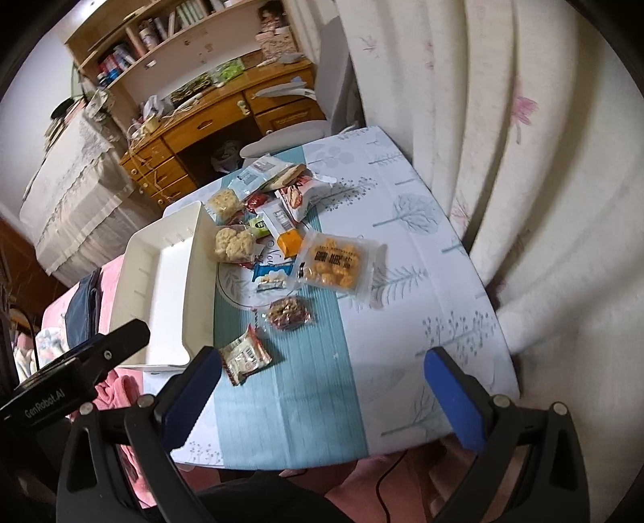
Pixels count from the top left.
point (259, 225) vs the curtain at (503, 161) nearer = curtain at (503, 161)
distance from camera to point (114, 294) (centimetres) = 72.1
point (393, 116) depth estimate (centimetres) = 46.9
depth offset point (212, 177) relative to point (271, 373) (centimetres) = 111.6
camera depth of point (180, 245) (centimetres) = 51.5
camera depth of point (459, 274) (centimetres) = 34.3
